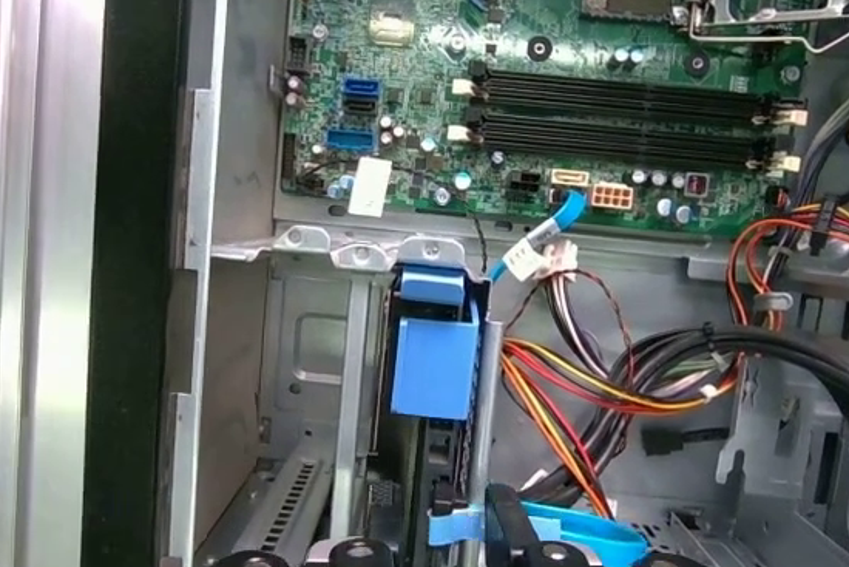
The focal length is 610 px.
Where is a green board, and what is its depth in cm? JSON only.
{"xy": [416, 68], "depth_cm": 29.1}
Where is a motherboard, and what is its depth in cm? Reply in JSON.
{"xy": [494, 45], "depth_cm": 28.7}
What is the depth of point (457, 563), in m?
0.178
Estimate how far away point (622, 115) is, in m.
0.283
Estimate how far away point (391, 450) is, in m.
0.169
